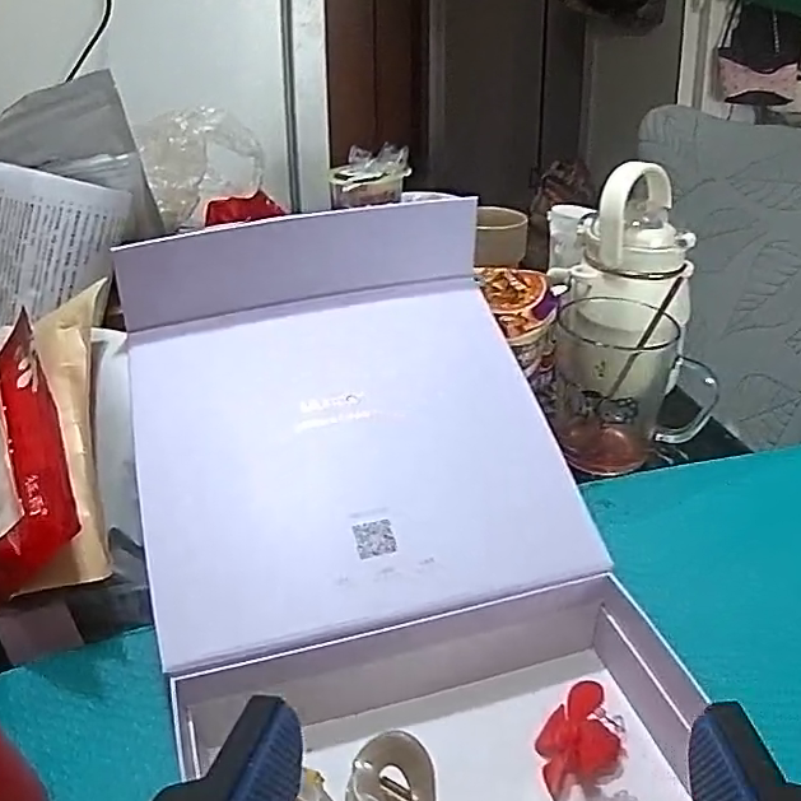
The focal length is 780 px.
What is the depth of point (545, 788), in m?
0.346
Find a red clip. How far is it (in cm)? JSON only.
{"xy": [578, 740], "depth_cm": 34.0}
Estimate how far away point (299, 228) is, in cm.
42.7
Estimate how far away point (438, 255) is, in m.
0.472
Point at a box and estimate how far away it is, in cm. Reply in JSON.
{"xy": [373, 539], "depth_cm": 37.3}
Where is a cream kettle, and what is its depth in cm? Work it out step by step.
Position in the image: (634, 252)
Endpoints: (581, 225), (689, 251)
Apparent size = √((689 - 581)² + (251 - 225)²) = 111 px
True size ≈ 8.5 cm
Distance = focal length × true size / apparent size = 780 × 8.5 / 111 = 59.7 cm
